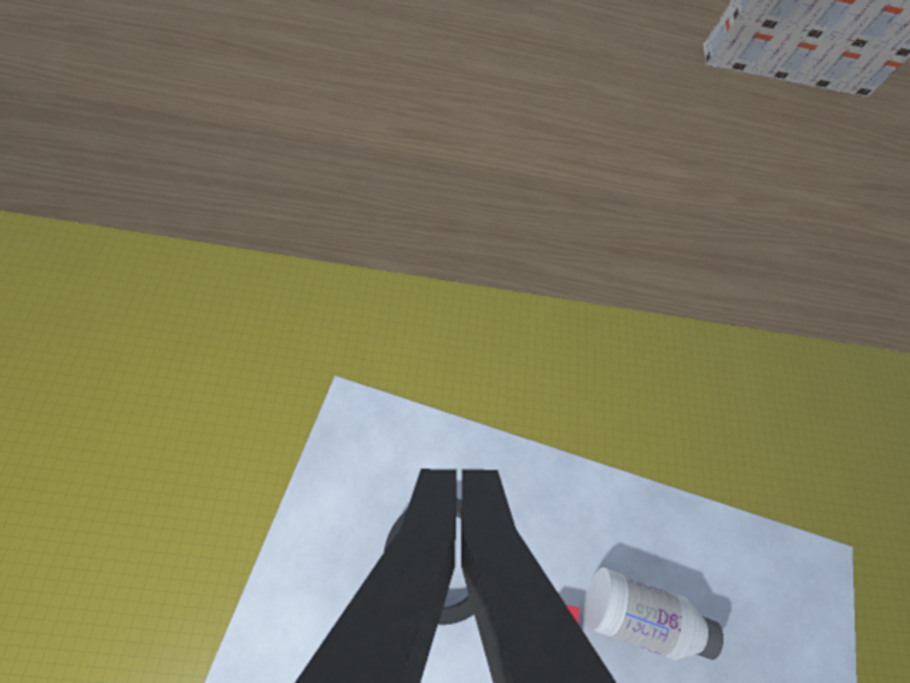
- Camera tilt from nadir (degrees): 25
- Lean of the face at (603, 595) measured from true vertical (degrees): 1
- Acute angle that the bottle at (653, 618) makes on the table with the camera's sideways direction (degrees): 18
